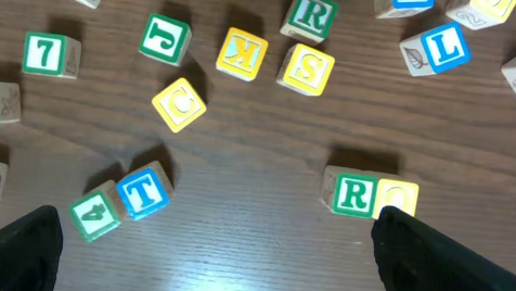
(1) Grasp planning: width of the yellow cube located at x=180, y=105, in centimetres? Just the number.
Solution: 2.9
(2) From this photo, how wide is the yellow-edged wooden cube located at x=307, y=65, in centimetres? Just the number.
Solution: 3.4
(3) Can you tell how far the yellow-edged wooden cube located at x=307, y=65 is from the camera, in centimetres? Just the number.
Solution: 25.3
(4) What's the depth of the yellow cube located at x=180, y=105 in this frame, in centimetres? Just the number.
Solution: 25.4
